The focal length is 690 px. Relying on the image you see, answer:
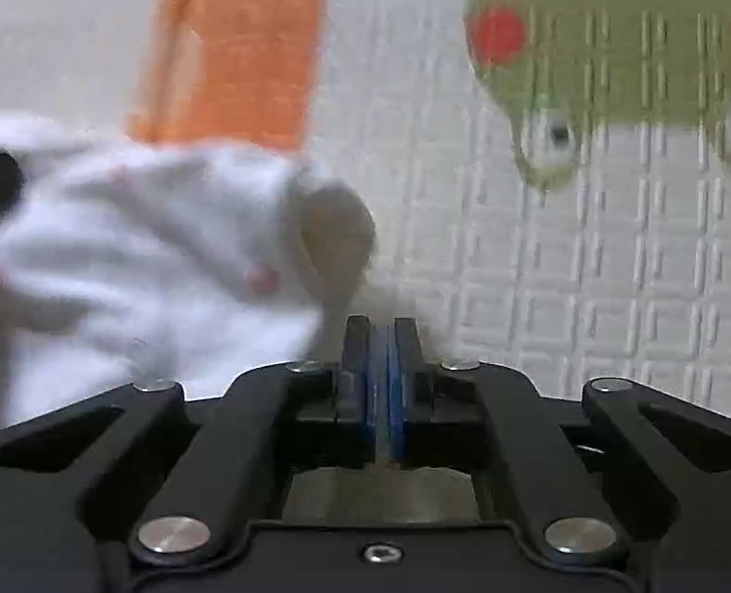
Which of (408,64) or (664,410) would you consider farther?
(408,64)

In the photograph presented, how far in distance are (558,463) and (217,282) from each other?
0.104m

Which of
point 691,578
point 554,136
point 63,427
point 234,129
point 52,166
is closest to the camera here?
point 691,578

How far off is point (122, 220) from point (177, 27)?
0.113 metres

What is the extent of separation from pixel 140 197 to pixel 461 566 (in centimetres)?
12.9

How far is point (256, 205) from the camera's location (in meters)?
0.150

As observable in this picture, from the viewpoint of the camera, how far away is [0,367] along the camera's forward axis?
0.169m

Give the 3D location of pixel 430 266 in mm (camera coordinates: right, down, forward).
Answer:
(19, -9, 201)

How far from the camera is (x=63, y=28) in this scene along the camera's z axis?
25.5 cm

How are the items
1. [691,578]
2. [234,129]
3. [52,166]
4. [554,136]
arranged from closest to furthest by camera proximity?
[691,578]
[52,166]
[554,136]
[234,129]

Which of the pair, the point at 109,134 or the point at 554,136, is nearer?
the point at 554,136

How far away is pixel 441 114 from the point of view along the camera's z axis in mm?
208

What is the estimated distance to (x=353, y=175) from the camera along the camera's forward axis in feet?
0.700

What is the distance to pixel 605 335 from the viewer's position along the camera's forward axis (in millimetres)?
188

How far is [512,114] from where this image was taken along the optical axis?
201 mm

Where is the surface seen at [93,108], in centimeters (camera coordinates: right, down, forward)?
(-10.6, -6.9, 24.6)

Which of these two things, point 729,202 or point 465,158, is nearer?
point 729,202

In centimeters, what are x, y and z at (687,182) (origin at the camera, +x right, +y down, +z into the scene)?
(9.4, -3.1, 18.5)

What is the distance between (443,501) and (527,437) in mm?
107

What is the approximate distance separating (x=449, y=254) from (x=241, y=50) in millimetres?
104

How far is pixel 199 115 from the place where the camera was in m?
0.232

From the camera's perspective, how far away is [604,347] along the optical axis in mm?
188

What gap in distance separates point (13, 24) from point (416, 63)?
189mm
